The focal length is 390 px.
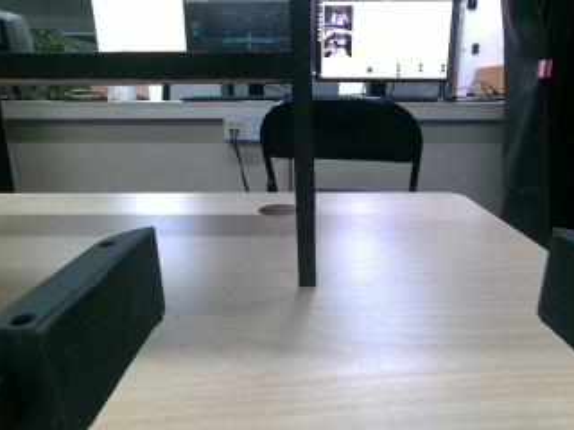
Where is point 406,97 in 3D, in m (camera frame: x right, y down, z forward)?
(0.473, -0.464, 1.511)

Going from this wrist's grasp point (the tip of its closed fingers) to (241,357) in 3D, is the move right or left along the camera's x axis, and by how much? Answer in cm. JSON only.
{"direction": "left", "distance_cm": 3.6}

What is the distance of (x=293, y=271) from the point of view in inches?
9.87

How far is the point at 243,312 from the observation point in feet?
0.671

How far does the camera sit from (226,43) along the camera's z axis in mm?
1735

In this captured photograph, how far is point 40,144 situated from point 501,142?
1.701 meters

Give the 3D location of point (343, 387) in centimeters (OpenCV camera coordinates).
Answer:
(2.2, 6.6, 14.7)

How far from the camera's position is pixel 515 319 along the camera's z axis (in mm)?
188

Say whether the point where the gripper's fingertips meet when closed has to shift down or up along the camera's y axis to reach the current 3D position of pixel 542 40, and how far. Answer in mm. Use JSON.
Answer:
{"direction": "up", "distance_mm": 520}

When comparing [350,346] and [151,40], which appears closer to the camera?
[350,346]

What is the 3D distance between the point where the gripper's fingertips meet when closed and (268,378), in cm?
7.6

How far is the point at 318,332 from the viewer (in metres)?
0.183

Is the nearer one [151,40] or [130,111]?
[130,111]

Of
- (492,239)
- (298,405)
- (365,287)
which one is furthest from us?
(492,239)

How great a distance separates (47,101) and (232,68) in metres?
1.511

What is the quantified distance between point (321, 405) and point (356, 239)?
181mm

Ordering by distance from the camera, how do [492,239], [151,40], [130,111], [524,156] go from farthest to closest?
[151,40] → [130,111] → [524,156] → [492,239]

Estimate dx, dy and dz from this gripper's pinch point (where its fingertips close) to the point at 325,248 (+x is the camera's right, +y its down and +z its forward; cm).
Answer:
(1.2, 1.8, 17.9)

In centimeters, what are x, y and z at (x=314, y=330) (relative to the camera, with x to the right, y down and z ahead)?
(1.4, 5.5, 18.6)

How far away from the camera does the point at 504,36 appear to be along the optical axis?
1.212 metres

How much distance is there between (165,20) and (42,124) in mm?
2224

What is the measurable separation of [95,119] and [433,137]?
1235 mm

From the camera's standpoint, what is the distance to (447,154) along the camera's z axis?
4.633 feet

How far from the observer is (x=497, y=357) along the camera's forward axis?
0.526 ft

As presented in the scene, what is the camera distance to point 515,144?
1.185m

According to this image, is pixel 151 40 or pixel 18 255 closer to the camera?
pixel 18 255

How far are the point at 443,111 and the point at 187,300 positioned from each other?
1.394m
